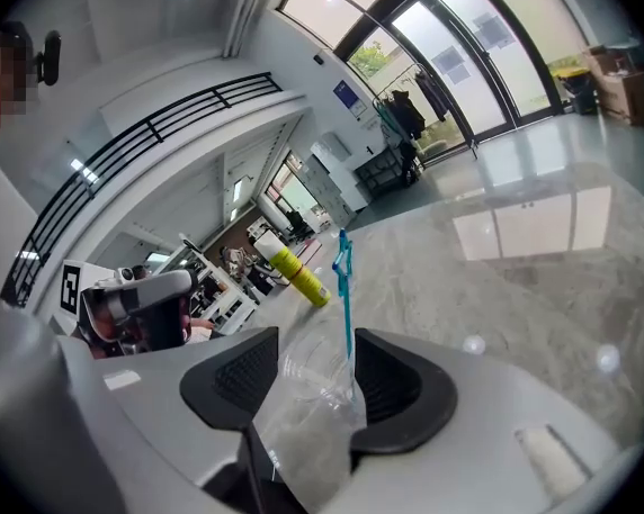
Check the photo: how much farther is the surface at (365, 164) than the cup at (309, 402)? A rough figure will do. Reply in plain English.
Answer:
Estimated 2.7m.
Is it the surface at (204, 231) or the surface at (366, 204) that's farther from the camera? Reply in plain English.
Answer:
That would be the surface at (204, 231).
How far away does the surface at (345, 197) sit from the point where this was shot? A rough figure will do. Reply in plain English.
Answer:
3.5m or so.
How far is the surface at (314, 101) beyond the surface at (176, 151) as seen from the camera? A rough figure will do. Reply in plain English.
Answer:
1.0m, approximately.
How far off is the cup at (309, 402) from the surface at (314, 101)? A rough figure will do. Reply in plain English.
Answer:
I get 4.0m.
